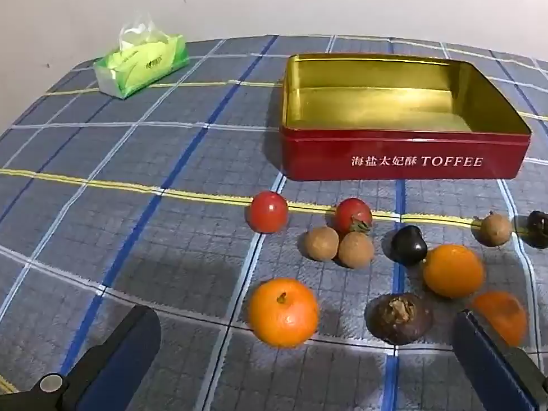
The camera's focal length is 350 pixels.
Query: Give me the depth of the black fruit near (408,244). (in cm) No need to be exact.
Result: 22 centimetres.
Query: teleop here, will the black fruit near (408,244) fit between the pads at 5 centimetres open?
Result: Yep.
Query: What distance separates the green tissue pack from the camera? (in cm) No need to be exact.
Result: 44 centimetres.
